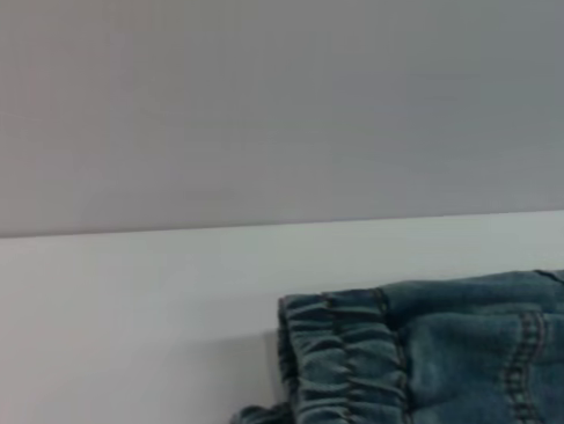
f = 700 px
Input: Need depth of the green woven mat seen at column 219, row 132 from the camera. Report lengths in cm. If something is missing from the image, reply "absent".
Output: absent
Input: I'm wondering how far the gathered waistband seen at column 351, row 409 is from pixel column 9, row 247. Report lengths in cm. If something is missing from the image, reply "absent".
Output: Approximately 19.9 centimetres.
